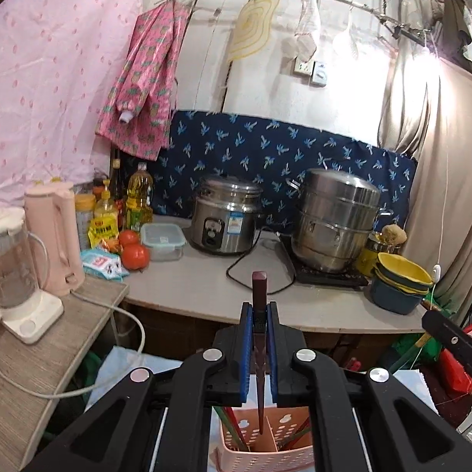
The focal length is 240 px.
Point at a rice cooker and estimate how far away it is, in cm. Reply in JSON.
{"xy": [226, 214], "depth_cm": 76.8}
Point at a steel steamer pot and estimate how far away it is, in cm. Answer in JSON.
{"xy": [336, 220], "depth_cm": 70.4}
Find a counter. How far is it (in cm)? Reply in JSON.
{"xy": [197, 290], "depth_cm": 62.7}
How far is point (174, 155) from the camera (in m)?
0.963
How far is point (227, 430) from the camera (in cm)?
21.9
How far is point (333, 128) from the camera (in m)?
1.036
